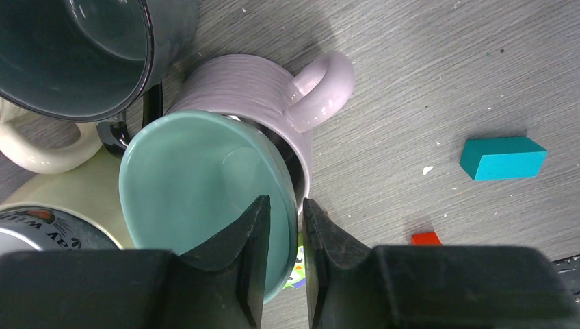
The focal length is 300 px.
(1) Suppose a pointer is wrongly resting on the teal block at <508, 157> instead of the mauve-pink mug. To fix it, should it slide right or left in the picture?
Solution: Left
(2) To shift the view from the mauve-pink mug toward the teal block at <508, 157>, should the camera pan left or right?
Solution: Right
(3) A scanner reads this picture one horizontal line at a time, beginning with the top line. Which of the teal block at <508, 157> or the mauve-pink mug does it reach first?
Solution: The mauve-pink mug
